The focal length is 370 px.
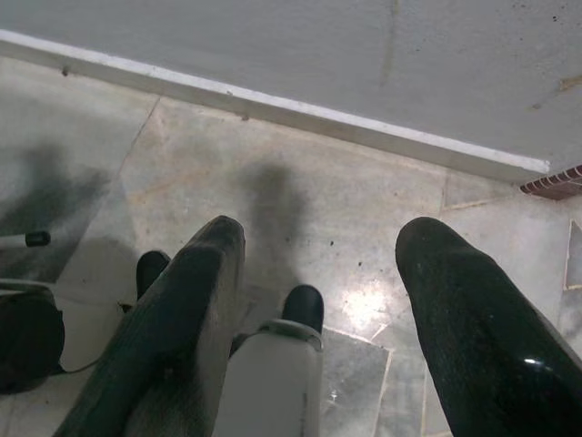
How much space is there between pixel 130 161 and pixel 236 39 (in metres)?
0.353

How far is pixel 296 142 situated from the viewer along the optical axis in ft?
2.191

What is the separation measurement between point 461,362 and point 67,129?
822mm

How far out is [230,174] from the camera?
0.684 metres

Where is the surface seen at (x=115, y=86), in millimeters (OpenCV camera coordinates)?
(-338, -248, 708)

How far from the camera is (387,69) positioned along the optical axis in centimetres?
43.3

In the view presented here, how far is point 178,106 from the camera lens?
0.694 meters

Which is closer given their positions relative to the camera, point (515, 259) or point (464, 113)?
point (464, 113)

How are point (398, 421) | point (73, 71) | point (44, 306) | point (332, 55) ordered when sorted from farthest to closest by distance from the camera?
point (73, 71), point (398, 421), point (332, 55), point (44, 306)

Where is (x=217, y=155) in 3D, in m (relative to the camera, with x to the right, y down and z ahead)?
(-0.135, -0.110, 0.682)

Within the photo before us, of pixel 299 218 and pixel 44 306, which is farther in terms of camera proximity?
pixel 299 218

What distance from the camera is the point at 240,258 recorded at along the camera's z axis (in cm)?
9.4

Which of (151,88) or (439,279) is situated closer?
(439,279)

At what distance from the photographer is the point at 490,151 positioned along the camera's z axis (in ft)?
1.886

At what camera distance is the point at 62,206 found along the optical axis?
2.318 ft

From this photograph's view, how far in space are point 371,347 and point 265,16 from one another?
1.690 ft

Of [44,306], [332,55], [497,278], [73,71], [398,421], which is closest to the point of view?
[497,278]

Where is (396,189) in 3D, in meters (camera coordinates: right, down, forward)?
(0.186, -0.044, 0.651)

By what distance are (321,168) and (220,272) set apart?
0.602m

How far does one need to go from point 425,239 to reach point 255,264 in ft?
1.941

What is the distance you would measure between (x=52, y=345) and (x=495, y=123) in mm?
570

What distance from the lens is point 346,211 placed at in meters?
0.655

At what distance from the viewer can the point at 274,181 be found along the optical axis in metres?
0.675
